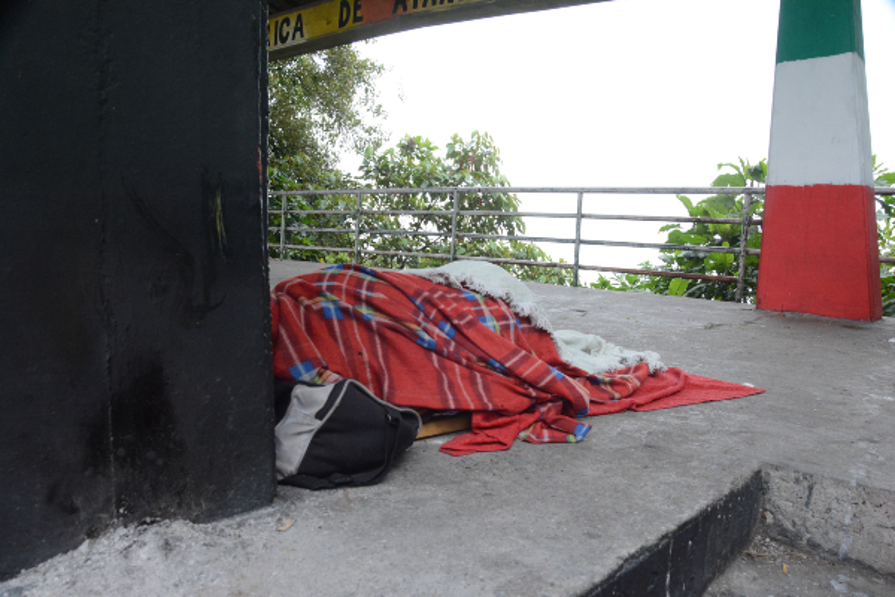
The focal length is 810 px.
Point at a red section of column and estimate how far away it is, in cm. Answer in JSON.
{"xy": [821, 252], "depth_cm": 491.9}
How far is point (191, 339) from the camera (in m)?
2.188
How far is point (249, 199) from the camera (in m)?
2.233
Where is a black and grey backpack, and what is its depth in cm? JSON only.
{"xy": [337, 435], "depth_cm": 241.0}
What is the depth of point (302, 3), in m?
7.147
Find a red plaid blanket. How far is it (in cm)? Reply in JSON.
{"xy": [455, 360], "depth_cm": 279.3}
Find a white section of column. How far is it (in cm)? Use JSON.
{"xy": [821, 123], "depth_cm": 488.9}
